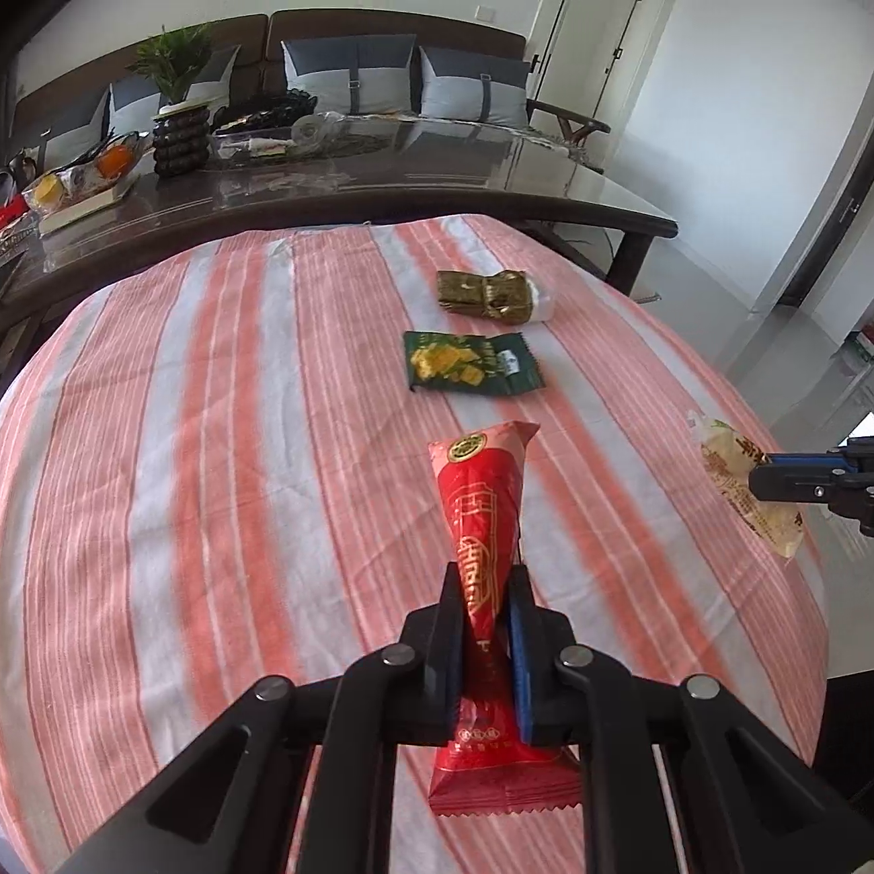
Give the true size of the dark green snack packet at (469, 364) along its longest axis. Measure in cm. 8.7 centimeters.
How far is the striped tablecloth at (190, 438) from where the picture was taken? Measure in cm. 18.9 centimeters.
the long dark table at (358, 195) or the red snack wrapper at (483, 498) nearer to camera The red snack wrapper.
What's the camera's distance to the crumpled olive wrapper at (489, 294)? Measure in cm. 30.0 centimeters.
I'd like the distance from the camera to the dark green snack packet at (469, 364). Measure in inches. 9.9 inches.
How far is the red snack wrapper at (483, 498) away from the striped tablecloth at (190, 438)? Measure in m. 0.188 meters.
